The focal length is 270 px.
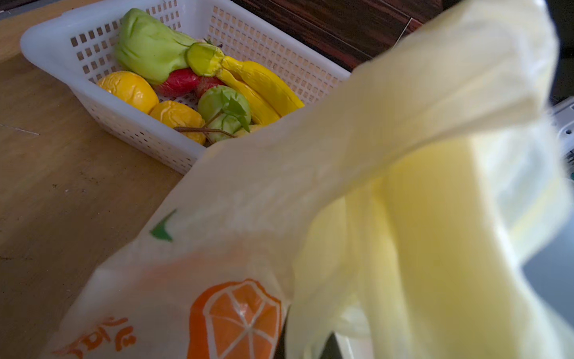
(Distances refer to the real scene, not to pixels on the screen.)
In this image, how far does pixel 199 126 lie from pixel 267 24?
19.8 centimetres

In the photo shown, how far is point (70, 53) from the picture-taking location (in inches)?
11.06

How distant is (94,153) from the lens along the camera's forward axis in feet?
1.05

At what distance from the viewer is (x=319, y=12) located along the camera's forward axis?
600mm

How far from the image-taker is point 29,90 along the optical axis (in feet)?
1.12

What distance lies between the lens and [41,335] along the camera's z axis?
228mm

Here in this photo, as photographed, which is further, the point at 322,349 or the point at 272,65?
the point at 272,65

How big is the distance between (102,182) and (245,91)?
0.661ft

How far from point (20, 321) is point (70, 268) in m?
0.04

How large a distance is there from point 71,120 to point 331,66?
0.34 meters

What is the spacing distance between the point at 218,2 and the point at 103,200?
0.30 meters

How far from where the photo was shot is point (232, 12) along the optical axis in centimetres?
40.3

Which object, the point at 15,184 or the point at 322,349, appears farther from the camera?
the point at 15,184

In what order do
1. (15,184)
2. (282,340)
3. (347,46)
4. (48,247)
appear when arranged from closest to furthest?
1. (282,340)
2. (48,247)
3. (15,184)
4. (347,46)

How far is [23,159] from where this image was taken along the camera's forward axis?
0.970 ft

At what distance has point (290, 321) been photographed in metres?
0.07

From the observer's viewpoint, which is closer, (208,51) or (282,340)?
(282,340)

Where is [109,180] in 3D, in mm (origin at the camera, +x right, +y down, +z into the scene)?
(-193, 0, 310)

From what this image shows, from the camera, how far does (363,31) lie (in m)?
0.60

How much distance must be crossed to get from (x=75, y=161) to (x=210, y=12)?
10.60 inches

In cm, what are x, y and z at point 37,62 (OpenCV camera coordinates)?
(-20.8, -9.2, 23.7)

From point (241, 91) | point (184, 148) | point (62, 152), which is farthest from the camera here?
point (241, 91)

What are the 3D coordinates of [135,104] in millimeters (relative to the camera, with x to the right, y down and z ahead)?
(-162, -77, 299)
